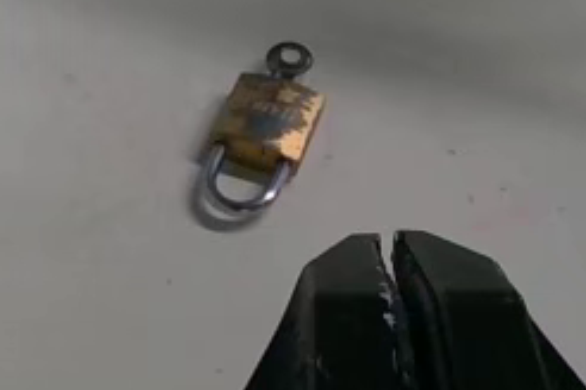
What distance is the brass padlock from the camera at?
Approx. 0.223 meters.

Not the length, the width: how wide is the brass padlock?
Approx. 0.023 meters.

